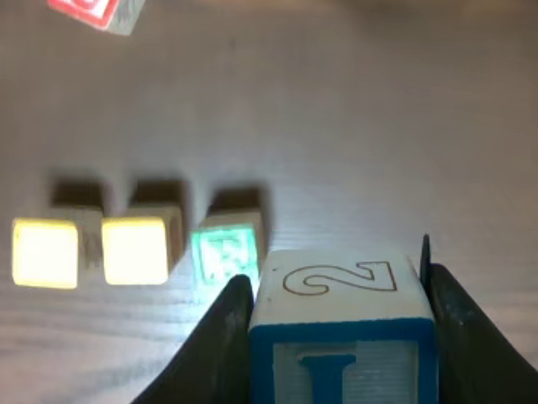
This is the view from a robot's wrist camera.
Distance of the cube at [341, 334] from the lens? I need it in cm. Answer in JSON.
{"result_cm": 7.2}

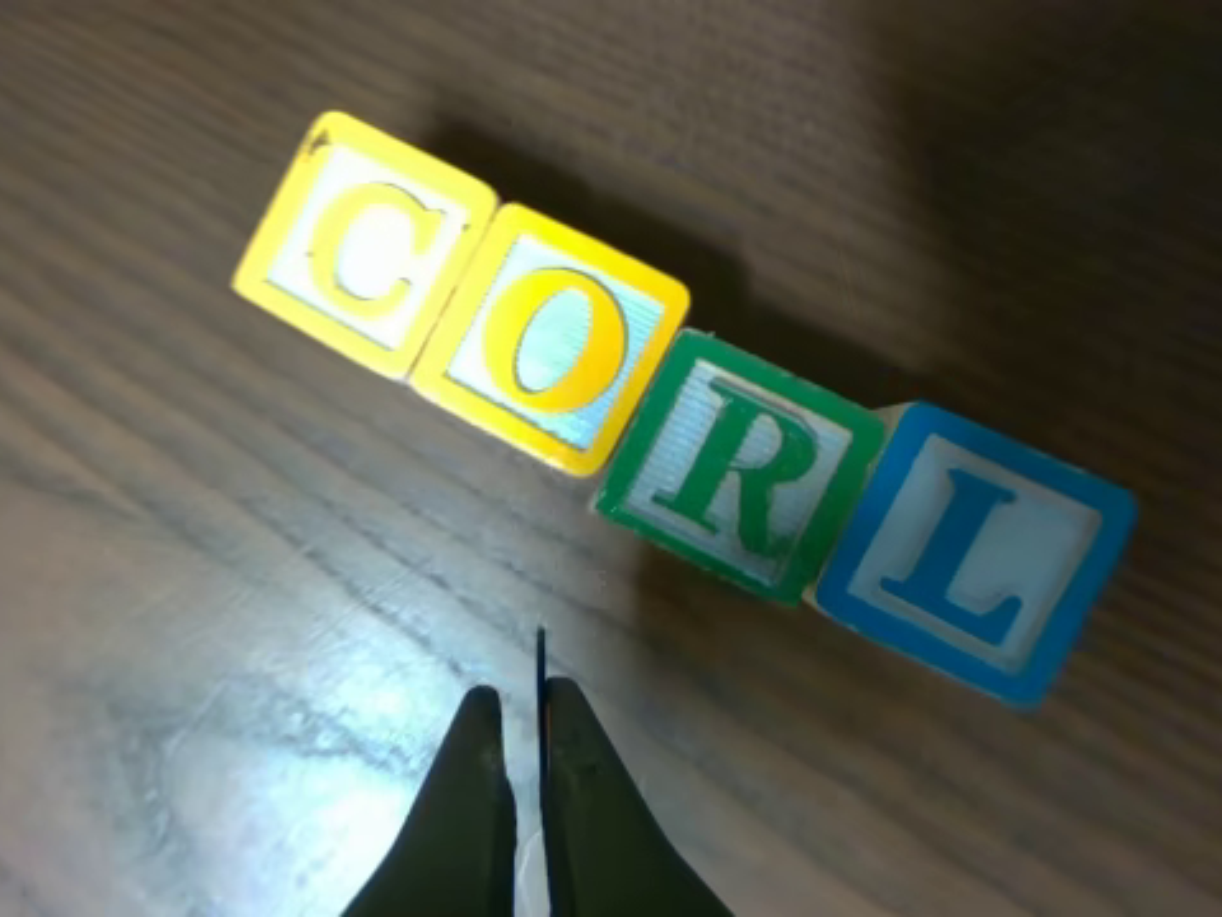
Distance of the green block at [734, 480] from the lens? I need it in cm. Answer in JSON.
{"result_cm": 10.7}

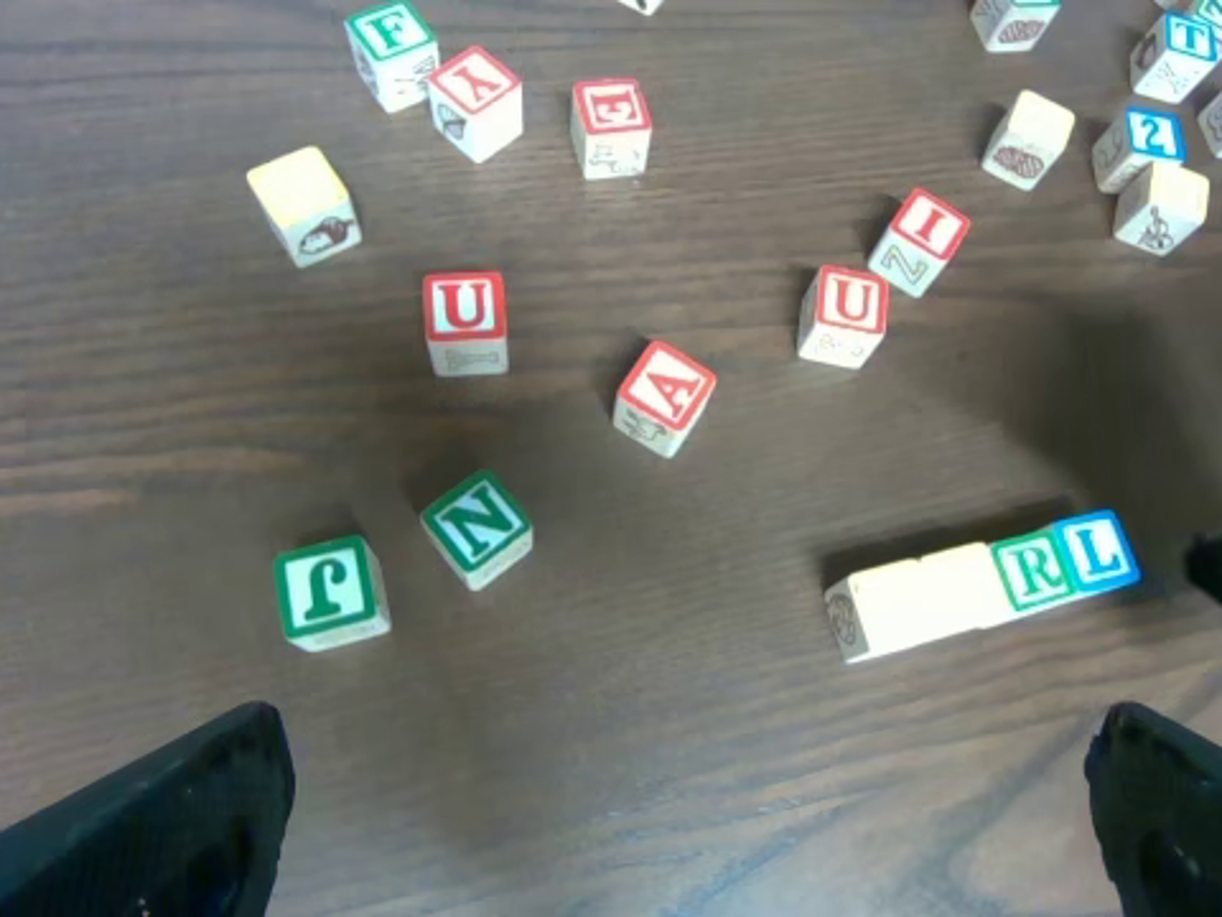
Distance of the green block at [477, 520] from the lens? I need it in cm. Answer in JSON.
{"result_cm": 28.9}

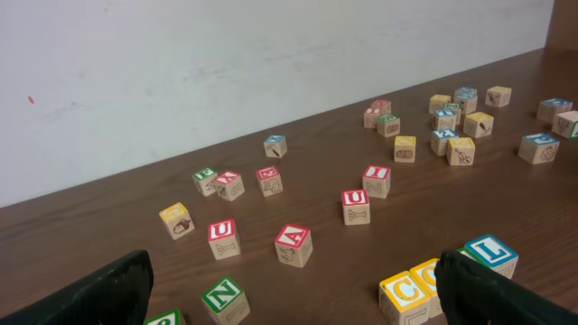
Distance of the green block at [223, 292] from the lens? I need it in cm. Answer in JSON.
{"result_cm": 25.9}

